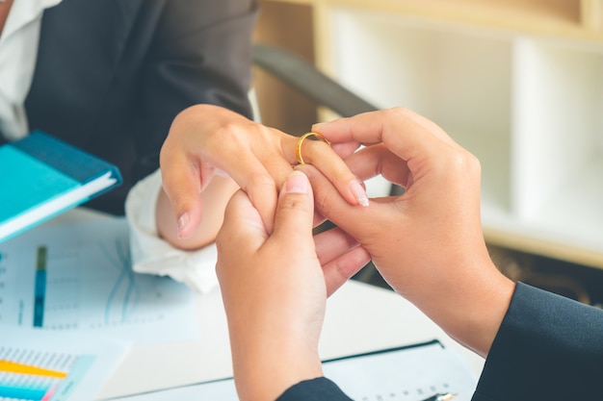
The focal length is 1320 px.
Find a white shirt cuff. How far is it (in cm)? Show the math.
Position in the image: (159, 248)
Opposite edges: (128, 193), (202, 291)
Size in pixels = √((202 − 128)² + (291 − 193)²) = 123 px
Real size ≈ 8.1 cm
Distance = focal length × real size ÷ size in pixels = 1320 × 8.1 ÷ 123 = 86.9 cm
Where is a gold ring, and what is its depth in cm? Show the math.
Position in the image: (301, 141)
Opposite edges: (295, 155), (320, 134)
Size in pixels = √((320 − 295)² + (155 − 134)²) = 33 px
Real size ≈ 1.9 cm
Distance = focal length × real size ÷ size in pixels = 1320 × 1.9 ÷ 33 = 76.0 cm
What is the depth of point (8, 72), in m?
0.967
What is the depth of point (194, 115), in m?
0.824
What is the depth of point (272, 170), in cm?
75.7
